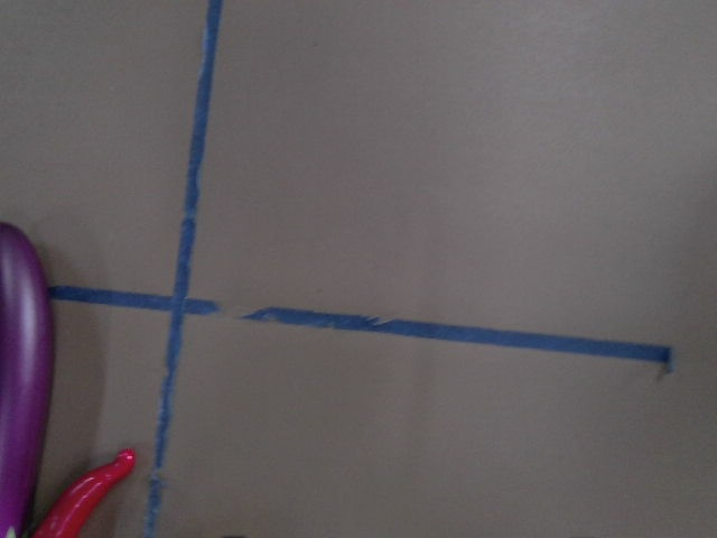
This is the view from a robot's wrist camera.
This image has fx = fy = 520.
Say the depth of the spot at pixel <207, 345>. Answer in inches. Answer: roughly 13.3 inches
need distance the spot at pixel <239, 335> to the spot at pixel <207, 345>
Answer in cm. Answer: roughly 2.2 centimetres
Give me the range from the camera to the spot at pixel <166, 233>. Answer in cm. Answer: roughly 35.0 centimetres
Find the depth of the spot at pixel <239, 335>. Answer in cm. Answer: roughly 33.7 centimetres
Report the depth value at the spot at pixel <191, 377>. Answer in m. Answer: roughly 0.337 metres
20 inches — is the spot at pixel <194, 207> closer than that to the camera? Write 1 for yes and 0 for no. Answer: 1
